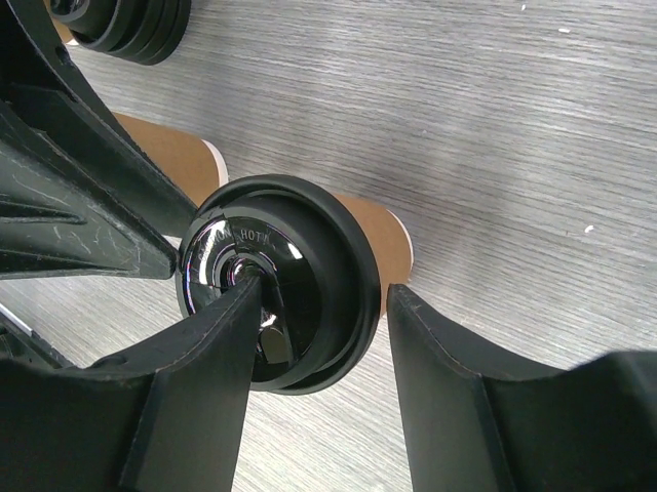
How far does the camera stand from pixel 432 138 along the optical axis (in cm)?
21.3

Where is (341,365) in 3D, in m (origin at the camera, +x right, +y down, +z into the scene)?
(0.004, 0.043, 0.145)

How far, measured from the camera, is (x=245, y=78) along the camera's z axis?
0.875ft

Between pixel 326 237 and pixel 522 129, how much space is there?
0.122 m

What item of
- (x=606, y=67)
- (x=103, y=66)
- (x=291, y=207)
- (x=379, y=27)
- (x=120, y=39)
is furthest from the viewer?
(x=103, y=66)

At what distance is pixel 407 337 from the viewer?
111mm

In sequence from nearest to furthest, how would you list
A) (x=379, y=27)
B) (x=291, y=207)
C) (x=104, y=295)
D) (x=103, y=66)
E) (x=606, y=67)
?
(x=291, y=207), (x=606, y=67), (x=379, y=27), (x=103, y=66), (x=104, y=295)

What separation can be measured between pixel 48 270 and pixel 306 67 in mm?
177

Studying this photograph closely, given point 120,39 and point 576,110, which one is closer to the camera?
point 576,110

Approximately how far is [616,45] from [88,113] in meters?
0.218

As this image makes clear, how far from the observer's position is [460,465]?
0.072m

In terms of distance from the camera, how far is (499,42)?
19.2cm

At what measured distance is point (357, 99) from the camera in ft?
0.757

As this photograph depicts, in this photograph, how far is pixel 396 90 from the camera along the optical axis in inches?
8.63

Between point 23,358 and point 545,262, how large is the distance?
0.528m

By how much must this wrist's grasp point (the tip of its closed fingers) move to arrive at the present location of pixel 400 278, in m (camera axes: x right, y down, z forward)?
(0.038, -0.001, 0.053)

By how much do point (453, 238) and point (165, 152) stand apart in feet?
0.561

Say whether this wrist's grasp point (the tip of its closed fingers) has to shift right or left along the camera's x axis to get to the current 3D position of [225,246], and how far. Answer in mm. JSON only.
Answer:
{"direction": "left", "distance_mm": 35}

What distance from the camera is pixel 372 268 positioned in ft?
0.457

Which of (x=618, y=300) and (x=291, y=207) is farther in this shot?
(x=618, y=300)

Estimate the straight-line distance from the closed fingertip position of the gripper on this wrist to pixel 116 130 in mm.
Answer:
104

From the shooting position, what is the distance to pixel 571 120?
0.182m

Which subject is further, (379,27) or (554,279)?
(379,27)

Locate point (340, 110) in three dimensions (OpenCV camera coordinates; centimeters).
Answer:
(0.6, -8.0, 23.7)

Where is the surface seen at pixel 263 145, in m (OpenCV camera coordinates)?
(-0.044, -0.067, 0.267)

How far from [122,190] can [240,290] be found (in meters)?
0.078

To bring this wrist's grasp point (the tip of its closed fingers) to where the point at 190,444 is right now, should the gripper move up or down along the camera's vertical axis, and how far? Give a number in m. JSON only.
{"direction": "down", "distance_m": 0.020}
